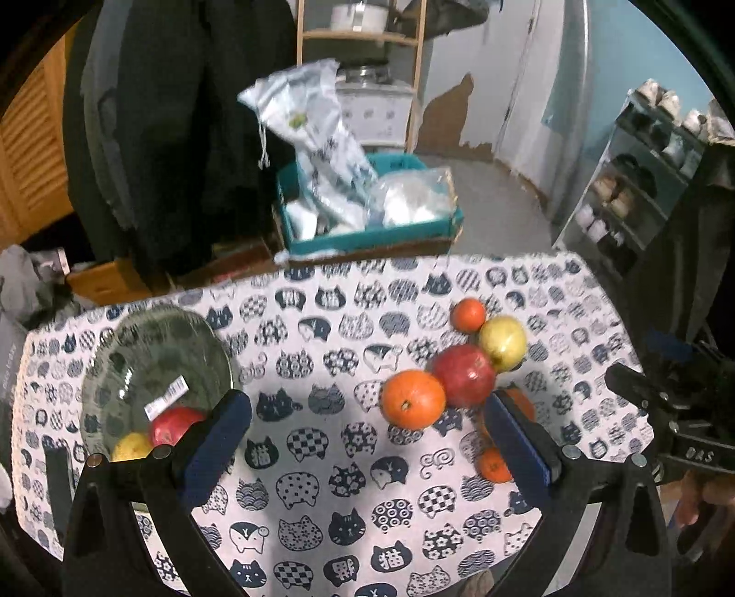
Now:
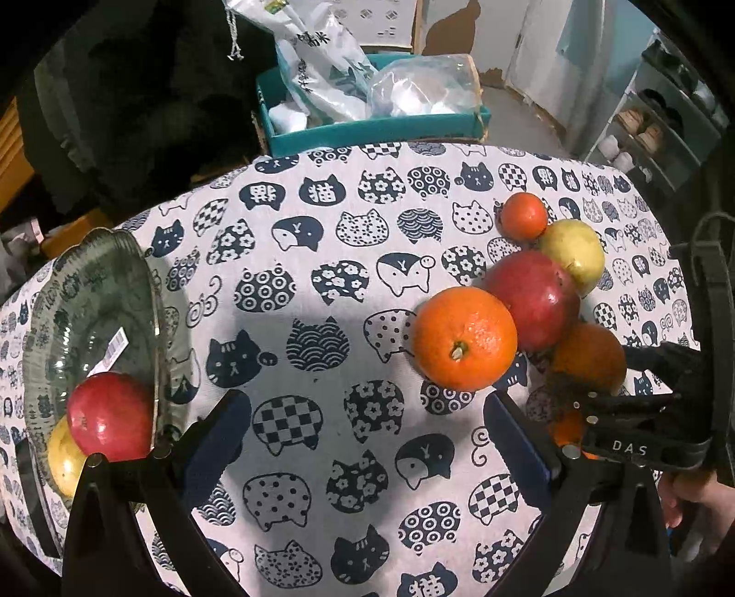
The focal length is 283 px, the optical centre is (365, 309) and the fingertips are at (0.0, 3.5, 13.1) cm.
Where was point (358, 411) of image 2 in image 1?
[348, 439]
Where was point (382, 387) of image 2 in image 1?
[364, 426]
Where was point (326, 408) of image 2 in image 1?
[330, 436]
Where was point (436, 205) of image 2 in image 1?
[406, 309]
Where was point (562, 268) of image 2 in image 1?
[486, 354]
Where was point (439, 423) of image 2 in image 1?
[398, 450]
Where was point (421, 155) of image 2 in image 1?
[399, 270]
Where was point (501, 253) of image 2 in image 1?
[450, 342]
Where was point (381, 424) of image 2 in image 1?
[363, 447]
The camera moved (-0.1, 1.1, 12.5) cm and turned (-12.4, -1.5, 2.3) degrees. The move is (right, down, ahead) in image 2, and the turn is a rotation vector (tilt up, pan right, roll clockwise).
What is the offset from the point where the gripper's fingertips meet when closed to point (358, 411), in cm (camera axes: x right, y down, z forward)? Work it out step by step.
In image 1: (348, 439)
Lens distortion: too large to triangulate
Estimated depth ≈ 16.1 cm
Right of the camera ≈ -0.4 cm
Down from the camera ≈ 6.1 cm
Offset = (right, down, depth) − fingertips = (-0.4, 6.1, 16.1) − (0.0, 3.5, 13.1) = (-0.4, 2.6, 3.0) cm
If I closed now, would that point be between the fingertips? no
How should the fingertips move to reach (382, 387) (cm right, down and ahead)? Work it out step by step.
In image 1: (364, 426)
Lens distortion: too large to triangulate
Estimated depth ≈ 17.1 cm
Right of the camera ≈ 1.1 cm
Down from the camera ≈ 4.9 cm
Offset = (right, down, depth) − fingertips = (1.1, 4.9, 17.1) − (0.0, 3.5, 13.1) = (1.1, 1.4, 4.0) cm
If I closed now, would that point be between the fingertips? no
